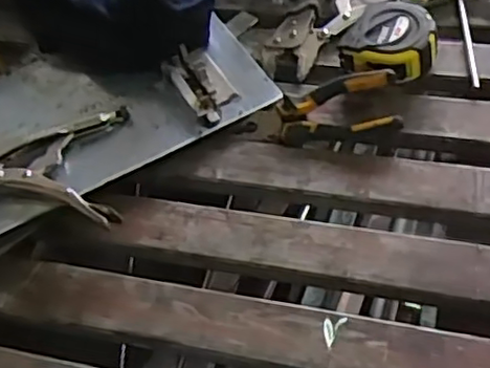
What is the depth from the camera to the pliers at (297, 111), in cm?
62.1
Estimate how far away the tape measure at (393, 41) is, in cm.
65.0
